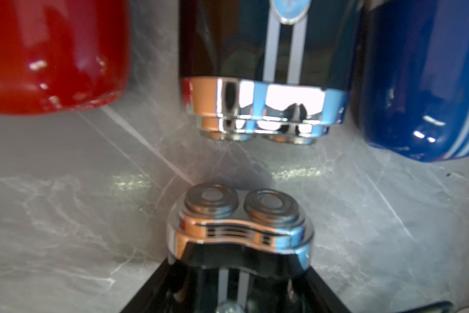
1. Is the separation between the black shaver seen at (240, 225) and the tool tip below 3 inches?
yes
